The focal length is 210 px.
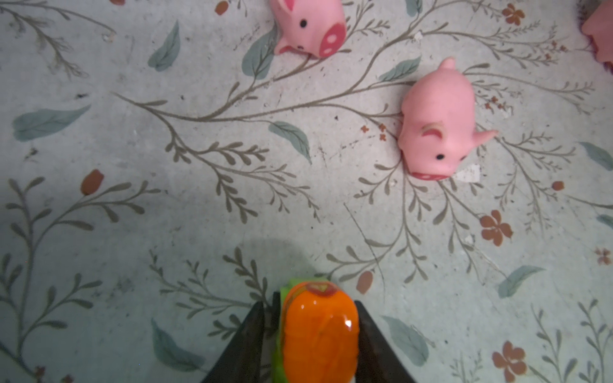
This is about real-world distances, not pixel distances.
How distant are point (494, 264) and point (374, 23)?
0.455 ft

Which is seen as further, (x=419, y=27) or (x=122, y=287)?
(x=419, y=27)

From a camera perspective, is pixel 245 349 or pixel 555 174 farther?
pixel 555 174

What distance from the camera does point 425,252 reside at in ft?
0.364

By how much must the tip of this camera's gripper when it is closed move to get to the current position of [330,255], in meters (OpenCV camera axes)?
(0.012, -0.022, 0.011)

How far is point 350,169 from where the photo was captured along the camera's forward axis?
11.0 centimetres

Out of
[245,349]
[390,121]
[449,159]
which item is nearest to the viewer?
[245,349]

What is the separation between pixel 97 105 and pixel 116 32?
35 millimetres

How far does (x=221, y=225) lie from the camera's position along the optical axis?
101 millimetres

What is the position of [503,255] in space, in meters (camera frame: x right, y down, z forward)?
(0.106, 0.032, 0.116)

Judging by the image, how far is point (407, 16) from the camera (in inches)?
4.84

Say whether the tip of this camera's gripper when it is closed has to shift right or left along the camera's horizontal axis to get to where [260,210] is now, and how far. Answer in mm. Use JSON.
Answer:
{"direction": "left", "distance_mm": 22}

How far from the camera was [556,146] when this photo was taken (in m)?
0.126

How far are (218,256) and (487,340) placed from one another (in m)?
0.141

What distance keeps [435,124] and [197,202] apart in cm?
10.8

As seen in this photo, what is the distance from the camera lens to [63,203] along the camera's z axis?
9.4cm

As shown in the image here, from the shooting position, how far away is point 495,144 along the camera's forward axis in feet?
0.399

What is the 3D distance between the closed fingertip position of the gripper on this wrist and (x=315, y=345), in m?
0.028

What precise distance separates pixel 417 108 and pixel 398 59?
0.040m

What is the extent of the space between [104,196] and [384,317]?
0.140m

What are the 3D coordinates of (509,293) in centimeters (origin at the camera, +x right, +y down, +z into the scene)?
(10.8, 5.1, 11.4)

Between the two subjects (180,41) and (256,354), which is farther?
(180,41)

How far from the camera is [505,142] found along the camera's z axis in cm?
12.3

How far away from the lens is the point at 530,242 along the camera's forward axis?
119 millimetres

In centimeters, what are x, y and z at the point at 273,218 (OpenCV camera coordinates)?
(-1.6, 1.2, 10.4)

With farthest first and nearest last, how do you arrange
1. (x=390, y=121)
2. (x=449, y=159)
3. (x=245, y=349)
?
(x=390, y=121)
(x=449, y=159)
(x=245, y=349)

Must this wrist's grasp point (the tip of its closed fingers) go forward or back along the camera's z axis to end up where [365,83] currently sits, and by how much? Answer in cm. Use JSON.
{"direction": "forward", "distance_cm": 2.1}
